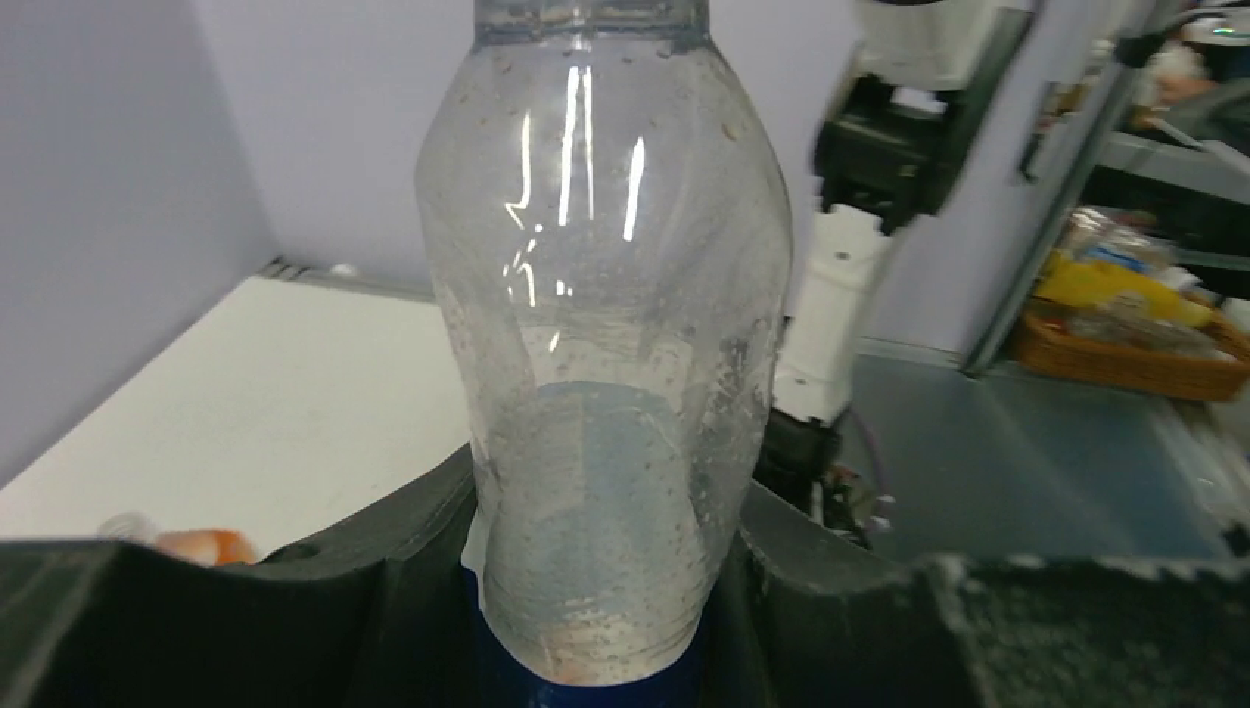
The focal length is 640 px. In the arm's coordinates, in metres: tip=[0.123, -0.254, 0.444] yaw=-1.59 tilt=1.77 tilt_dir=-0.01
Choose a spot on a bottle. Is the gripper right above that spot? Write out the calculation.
Bottle: pixel (605, 205)
Spot straight below the gripper: below the image
Gap right in the image ≈ 0.000 m
Gap up in the image ≈ -0.043 m, after correcting for the viewing angle (in raw pixels, the point is above the landing spot)
Image right, in the arm's axes = (cos(yaw), sin(yaw)) = (cos(-1.59), sin(-1.59)) = (-0.019, -1.000)
Image up, in the arm's axes = (-sin(yaw), cos(yaw)) = (1.000, -0.019)
Move = gap right · image right + gap up · image up = 0.000 · (-0.019, -1.000) + (-0.043) · (1.000, -0.019) = (-0.043, 0.001) m
Target = tip + move = (0.123, -0.254) + (-0.043, 0.001) = (0.080, -0.253) m
Distance to move = √((-0.043)² + 0.001²) = 0.043 m
Lined up (within 0.02 m)? 0.043 ≥ 0.02, so no
